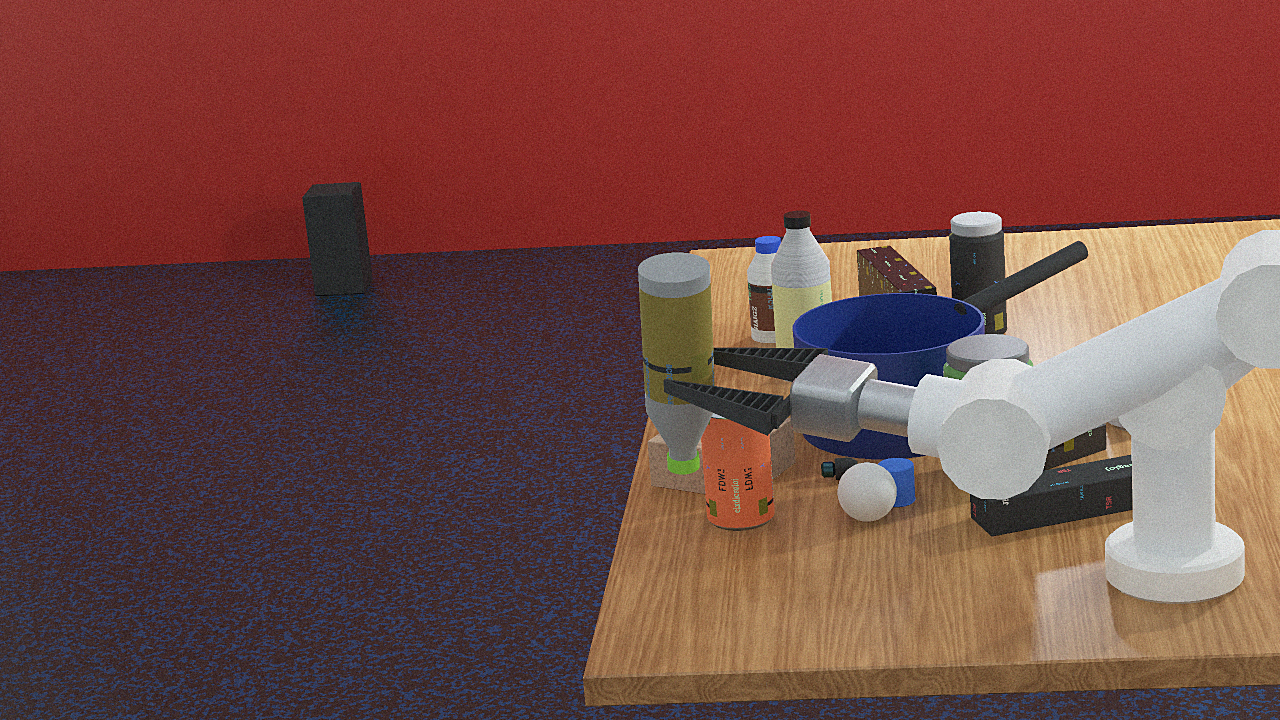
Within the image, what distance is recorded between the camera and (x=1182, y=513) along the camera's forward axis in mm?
2127

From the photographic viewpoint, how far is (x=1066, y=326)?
2852 mm

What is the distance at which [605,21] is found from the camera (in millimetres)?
5329

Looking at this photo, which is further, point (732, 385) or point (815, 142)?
point (815, 142)

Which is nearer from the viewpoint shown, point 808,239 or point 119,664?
point 808,239

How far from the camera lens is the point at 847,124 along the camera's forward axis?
5.341 m

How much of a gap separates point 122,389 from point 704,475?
2.680 metres

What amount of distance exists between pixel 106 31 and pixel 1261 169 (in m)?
2.561

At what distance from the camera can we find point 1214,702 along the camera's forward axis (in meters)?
3.235

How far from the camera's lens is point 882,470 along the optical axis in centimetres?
234.3

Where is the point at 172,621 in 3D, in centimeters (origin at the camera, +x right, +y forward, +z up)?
(-71.8, 375.5, -40.1)

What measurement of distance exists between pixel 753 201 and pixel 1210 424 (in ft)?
11.092

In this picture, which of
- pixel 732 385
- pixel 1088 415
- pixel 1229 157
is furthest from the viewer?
pixel 1229 157

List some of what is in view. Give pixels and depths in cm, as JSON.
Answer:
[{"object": "ball", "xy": [867, 492], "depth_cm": 232.7}, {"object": "bottle", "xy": [676, 349], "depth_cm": 219.3}]

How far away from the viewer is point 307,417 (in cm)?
457.8

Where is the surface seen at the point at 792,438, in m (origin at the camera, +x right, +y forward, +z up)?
(0.156, 2.506, -0.080)

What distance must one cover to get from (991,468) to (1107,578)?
194 mm

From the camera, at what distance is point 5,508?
4.264m
